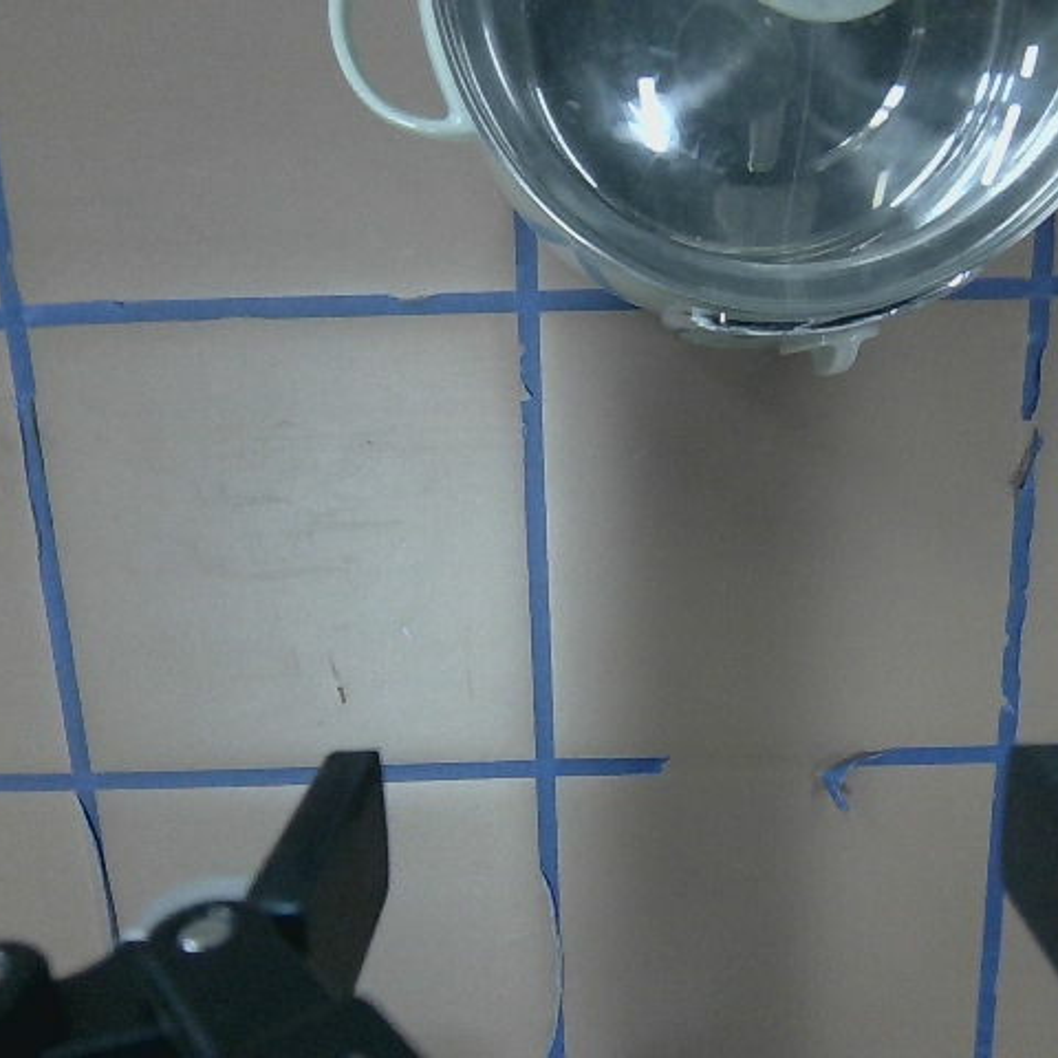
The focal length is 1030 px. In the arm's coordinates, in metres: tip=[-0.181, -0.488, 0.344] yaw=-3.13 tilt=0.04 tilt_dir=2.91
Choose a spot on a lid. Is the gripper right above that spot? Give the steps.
Lid: pixel (783, 159)
Going straight down, the gripper lands at: (631, 452)
Gap right in the image ≈ 0.063 m
Gap up in the image ≈ 0.127 m
Image right, in the arm's axes = (cos(yaw), sin(yaw)) = (cos(-3.13), sin(-3.13)) = (-1.000, -0.012)
Image up, in the arm's axes = (-sin(yaw), cos(yaw)) = (0.012, -1.000)
Move = gap right × image right + gap up × image up = 0.063 × (-1.000, -0.012) + 0.127 × (0.012, -1.000) = (-0.061, -0.128) m
New position = tip + move = (-0.181, -0.488) + (-0.061, -0.128) = (-0.242, -0.616) m
Distance to move = √((-0.061)² + (-0.128)²) = 0.142 m
Lined up (within 0.02 m)? 0.142 ≥ 0.02, so no
